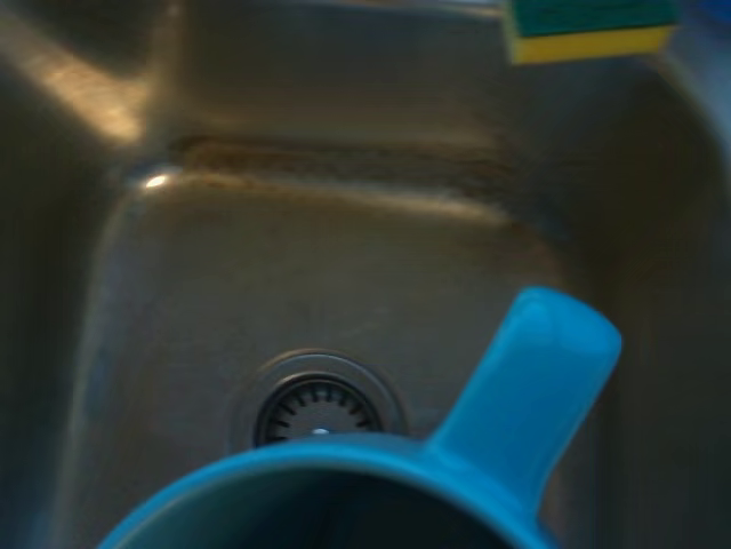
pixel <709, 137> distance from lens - 27.2 cm
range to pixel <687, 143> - 27.5 cm
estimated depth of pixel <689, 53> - 26.7 cm
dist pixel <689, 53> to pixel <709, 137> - 3.4 cm
